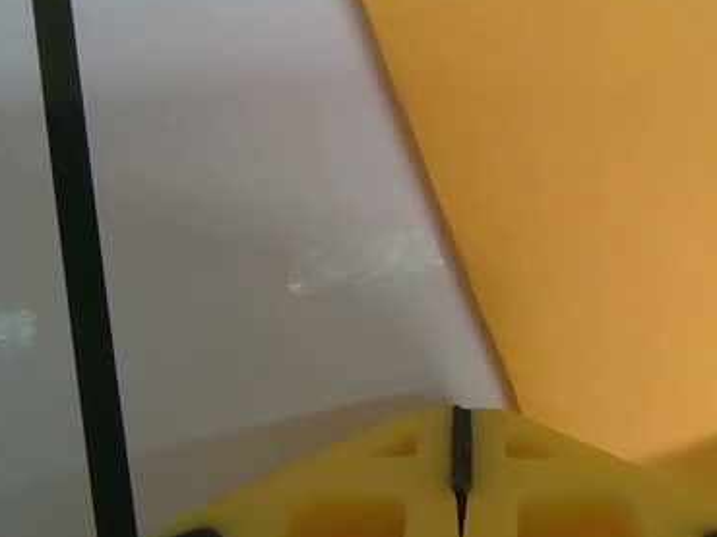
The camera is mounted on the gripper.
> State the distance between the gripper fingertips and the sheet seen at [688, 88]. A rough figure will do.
6 cm.
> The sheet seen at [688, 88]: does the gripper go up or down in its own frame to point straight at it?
Up.
